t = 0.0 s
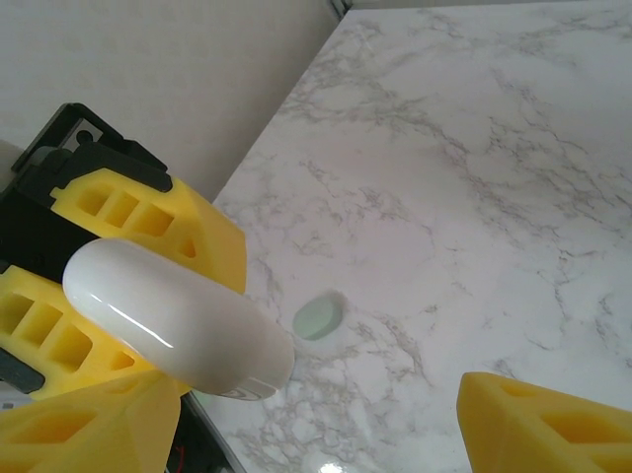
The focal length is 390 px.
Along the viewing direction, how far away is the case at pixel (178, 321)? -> about 8.1cm
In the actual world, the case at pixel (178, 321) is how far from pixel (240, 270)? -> about 4.3cm
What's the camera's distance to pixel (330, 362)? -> about 45.3cm
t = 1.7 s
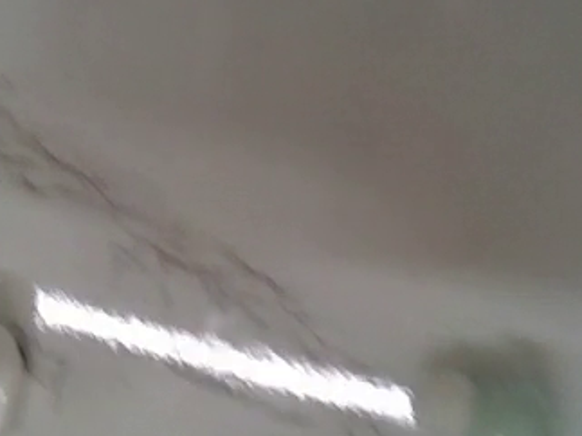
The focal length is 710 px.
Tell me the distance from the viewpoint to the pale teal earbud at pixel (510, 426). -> about 12.9cm
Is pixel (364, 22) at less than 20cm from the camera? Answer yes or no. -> yes
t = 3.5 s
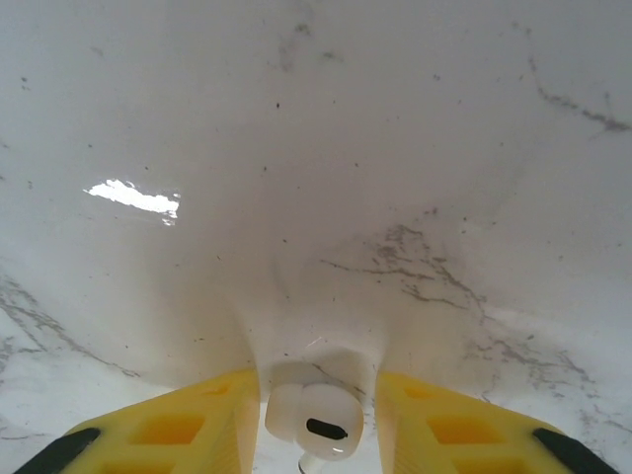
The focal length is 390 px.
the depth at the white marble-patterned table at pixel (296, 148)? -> about 6.4cm
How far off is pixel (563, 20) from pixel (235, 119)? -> about 5.0cm
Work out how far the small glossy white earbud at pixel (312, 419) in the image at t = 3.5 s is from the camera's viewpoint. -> about 8.1cm
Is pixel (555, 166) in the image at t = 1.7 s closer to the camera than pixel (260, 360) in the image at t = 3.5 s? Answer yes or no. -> no
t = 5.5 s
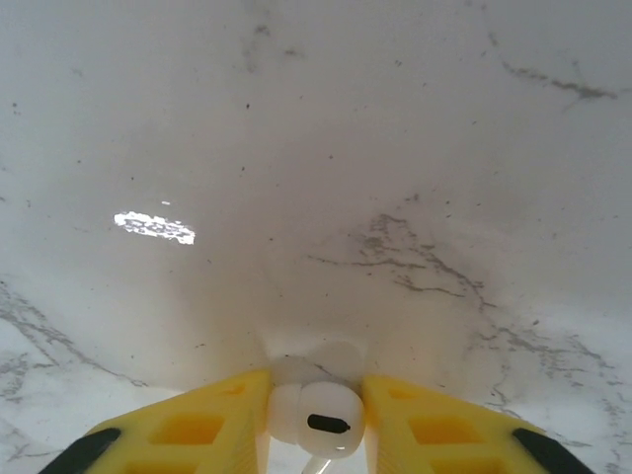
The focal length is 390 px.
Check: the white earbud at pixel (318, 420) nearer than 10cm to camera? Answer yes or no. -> yes
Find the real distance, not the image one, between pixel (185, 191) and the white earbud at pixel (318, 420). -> about 5.3cm
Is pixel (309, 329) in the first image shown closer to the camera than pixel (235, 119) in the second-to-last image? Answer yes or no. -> no
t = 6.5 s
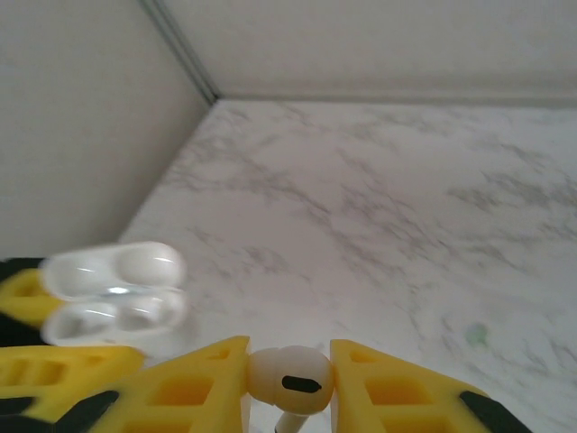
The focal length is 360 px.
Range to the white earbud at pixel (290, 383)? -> about 8.0cm
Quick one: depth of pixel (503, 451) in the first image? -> about 7.2cm
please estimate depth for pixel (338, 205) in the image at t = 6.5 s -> about 54.7cm
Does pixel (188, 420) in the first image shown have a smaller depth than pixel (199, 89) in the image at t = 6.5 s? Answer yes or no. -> yes
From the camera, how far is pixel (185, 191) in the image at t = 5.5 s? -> about 7.0cm
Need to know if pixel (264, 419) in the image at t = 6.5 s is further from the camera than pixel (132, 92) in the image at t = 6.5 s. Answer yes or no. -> no
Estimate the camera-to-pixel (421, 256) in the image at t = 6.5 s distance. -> about 45.3cm
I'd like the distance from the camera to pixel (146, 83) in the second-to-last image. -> about 6.2cm
